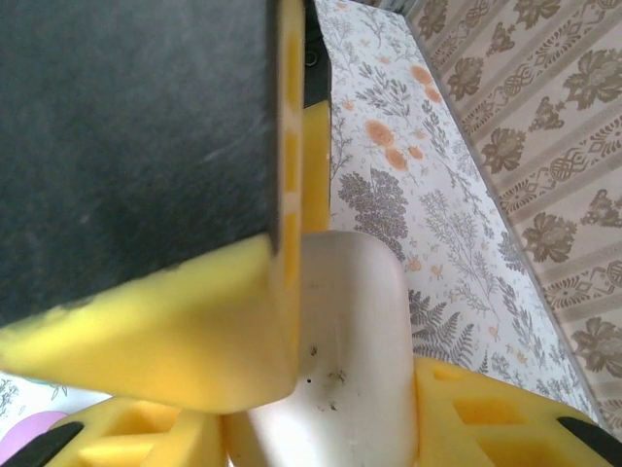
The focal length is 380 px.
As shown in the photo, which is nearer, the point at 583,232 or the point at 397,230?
the point at 397,230

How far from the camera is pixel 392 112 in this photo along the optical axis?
515 mm

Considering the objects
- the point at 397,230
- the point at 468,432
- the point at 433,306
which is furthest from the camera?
the point at 397,230

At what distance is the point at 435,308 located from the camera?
1.281 feet

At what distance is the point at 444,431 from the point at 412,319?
315 mm

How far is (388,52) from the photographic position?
583mm

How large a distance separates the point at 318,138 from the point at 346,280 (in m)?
0.051

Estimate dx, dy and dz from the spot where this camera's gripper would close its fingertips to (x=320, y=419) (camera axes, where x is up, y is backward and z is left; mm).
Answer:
(-2, 18, 0)

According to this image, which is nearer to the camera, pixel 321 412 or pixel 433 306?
pixel 321 412

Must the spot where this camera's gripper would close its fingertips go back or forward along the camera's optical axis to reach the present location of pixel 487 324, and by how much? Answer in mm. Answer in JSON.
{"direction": "forward", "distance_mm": 317}

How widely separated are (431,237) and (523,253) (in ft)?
0.551

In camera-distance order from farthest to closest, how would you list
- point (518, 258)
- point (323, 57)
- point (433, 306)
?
point (518, 258) > point (433, 306) > point (323, 57)

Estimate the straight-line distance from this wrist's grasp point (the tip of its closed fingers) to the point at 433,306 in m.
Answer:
0.324

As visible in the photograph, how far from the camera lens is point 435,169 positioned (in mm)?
495

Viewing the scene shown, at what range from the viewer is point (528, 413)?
0.068 metres

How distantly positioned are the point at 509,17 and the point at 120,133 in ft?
2.130

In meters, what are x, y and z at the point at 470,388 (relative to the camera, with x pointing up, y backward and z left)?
(-0.030, -0.073, -0.030)

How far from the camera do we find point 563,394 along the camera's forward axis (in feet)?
1.339

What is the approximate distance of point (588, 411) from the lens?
1.357 feet

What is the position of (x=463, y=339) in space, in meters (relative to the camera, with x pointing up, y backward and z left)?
(-0.108, -0.387, -0.153)

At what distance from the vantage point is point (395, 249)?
1.326 ft

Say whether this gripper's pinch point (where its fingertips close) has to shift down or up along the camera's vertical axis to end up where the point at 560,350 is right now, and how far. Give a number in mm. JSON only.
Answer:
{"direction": "down", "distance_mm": 101}

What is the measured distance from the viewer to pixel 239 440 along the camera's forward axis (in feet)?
0.260

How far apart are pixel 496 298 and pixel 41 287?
466 mm

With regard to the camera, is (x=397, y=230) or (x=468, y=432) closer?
(x=468, y=432)

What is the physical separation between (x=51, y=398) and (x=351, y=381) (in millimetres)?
245

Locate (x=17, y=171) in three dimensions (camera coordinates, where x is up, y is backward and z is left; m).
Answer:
(0.006, -0.036, 0.029)
